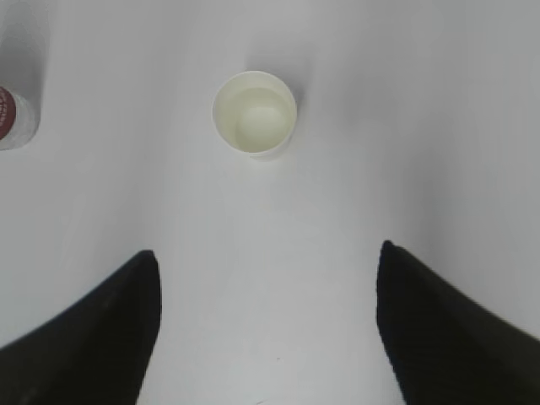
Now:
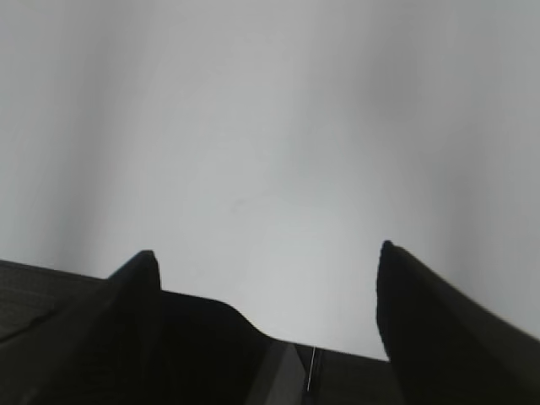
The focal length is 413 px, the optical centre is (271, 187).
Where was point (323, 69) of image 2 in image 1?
[335, 273]
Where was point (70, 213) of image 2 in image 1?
out of view
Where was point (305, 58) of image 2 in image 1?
[317, 261]
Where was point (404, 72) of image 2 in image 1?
hidden
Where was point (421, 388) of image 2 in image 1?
on the gripper
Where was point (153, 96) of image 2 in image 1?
[172, 290]
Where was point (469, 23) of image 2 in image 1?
[468, 239]
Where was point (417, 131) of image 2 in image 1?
hidden
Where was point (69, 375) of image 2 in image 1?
on the gripper
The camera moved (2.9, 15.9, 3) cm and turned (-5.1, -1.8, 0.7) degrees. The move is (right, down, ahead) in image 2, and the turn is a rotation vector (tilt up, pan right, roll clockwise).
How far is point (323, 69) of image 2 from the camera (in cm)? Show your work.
In image 1: (335, 273)
Lens distortion: small
Corrected for the turn = (335, 273) rotated by (5.1, 1.8, -0.7) degrees = (348, 235)
Parallax in y = 235 − 69 = 166 px
Pixels from centre = 235 − 187 = 48 px
Depth = (focal length × move down − pixels from centre × move ahead) ÷ parallax = (413 × 15.9 − 48 × 3) ÷ 166 = (6566.7 − 144) ÷ 166 = 6422.7 ÷ 166 = 38.7 cm
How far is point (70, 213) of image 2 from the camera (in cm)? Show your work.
In image 1: out of view, so can't triangulate
Depth by eye ≈ 41.5 cm
